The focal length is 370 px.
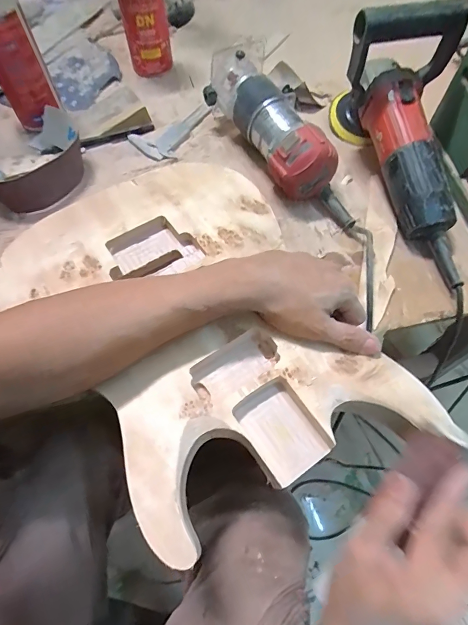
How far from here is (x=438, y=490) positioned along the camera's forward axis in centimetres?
24.8

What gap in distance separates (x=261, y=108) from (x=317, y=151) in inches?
4.18

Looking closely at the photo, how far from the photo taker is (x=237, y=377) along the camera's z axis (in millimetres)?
343

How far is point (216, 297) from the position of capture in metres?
0.312

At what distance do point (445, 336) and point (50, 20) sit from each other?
1.041 meters

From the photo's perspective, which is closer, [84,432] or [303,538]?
[303,538]

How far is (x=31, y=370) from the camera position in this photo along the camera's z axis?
27.6cm

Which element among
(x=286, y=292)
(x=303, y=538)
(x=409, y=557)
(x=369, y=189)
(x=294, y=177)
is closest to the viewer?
(x=409, y=557)

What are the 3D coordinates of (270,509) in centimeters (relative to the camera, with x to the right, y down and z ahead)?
(4.1, 21.5, 39.3)

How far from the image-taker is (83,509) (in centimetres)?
48.3

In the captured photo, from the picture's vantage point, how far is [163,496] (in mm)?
286

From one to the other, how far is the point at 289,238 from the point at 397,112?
19.3 centimetres

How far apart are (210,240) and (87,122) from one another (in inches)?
11.51

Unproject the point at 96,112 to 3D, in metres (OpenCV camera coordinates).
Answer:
(-0.194, -0.282, 0.548)

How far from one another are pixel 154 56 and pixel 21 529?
2.275ft

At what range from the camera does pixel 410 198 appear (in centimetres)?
43.0

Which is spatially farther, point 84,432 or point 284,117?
point 84,432

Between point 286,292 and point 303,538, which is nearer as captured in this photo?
point 286,292

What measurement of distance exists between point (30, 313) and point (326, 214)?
1.179ft

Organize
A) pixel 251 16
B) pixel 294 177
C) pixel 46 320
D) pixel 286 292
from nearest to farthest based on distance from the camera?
pixel 46 320, pixel 286 292, pixel 294 177, pixel 251 16

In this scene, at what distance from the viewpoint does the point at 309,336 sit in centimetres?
33.7

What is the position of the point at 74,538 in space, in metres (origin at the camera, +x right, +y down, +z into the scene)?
(-0.202, 0.287, 0.464)

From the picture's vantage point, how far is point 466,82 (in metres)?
0.460
